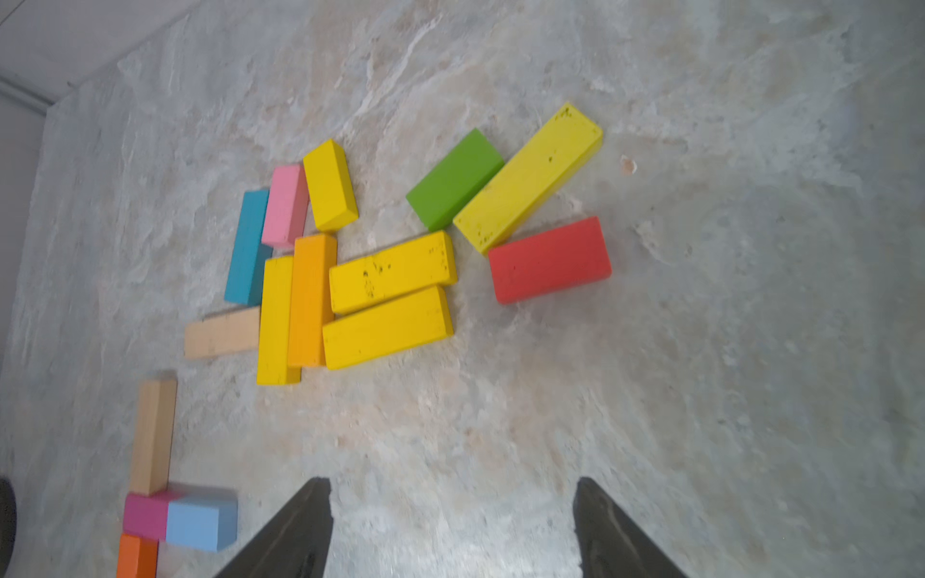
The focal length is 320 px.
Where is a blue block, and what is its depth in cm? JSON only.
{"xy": [245, 271], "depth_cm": 26.6}
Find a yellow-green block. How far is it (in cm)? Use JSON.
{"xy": [566, 141], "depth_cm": 18.2}
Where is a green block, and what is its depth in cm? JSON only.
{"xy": [473, 161], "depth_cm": 20.2}
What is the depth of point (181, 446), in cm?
28.8
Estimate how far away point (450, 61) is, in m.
0.24
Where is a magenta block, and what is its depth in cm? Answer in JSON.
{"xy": [287, 207], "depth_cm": 25.7}
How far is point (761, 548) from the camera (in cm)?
14.0
